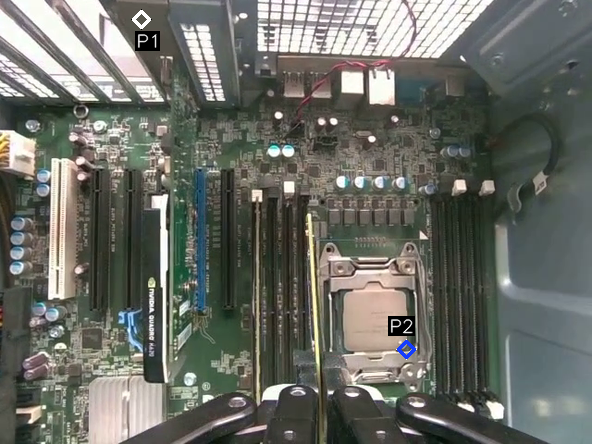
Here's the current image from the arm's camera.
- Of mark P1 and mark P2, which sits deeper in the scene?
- Mark P2.
